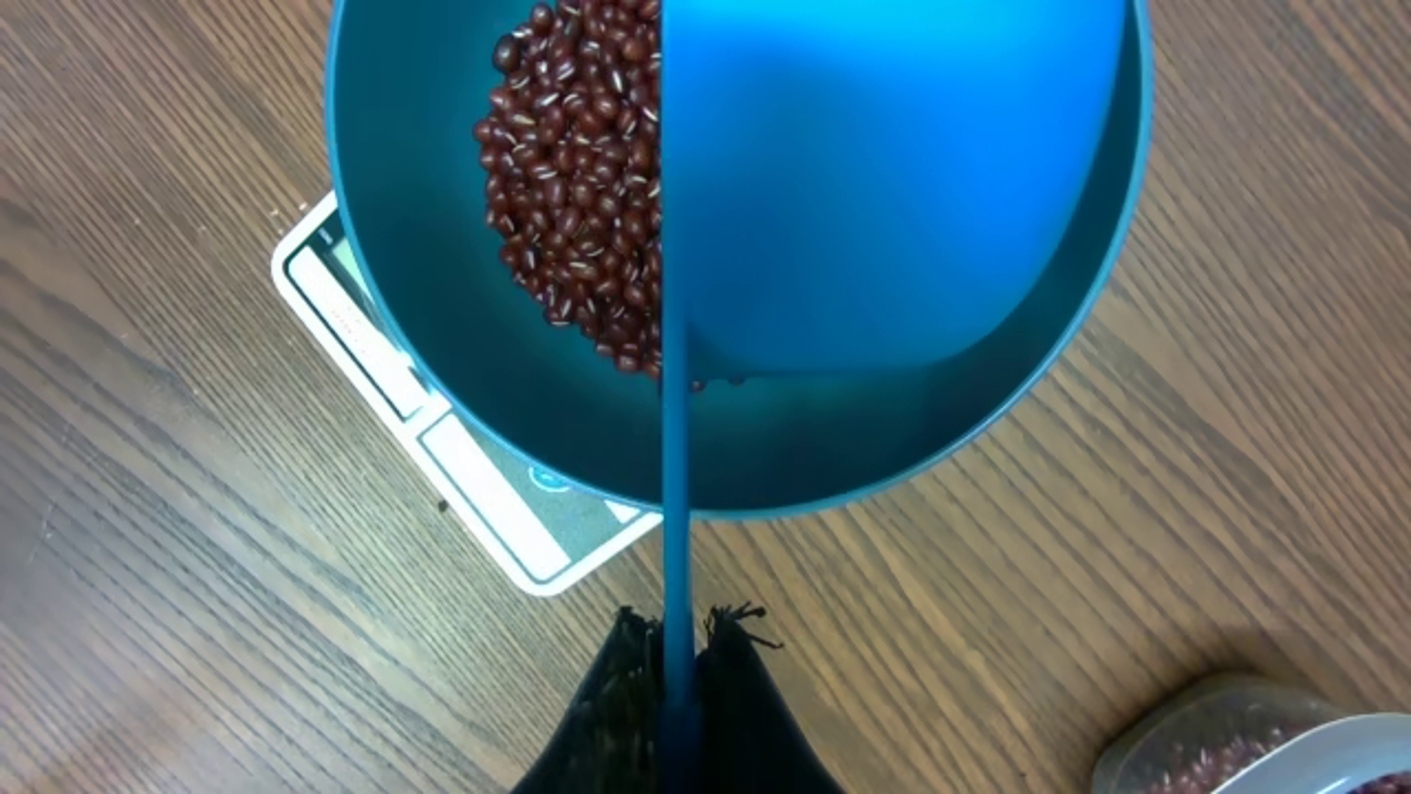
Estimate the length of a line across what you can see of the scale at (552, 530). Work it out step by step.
True span: about 15.3 cm
Edge pixels: (280, 245), (601, 563)
Span in the image = sqrt((601 - 280)^2 + (563 - 245)^2) = 452 px
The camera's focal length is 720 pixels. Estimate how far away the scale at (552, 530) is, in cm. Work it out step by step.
Distance = focal length * true span / span in the image = 720 * 15.3 / 452 = 24.4 cm
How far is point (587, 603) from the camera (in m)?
0.264
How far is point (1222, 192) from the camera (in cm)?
23.7
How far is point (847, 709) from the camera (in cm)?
26.4
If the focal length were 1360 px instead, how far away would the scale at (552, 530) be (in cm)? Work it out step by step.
Distance = focal length * true span / span in the image = 1360 * 15.3 / 452 = 46.0 cm
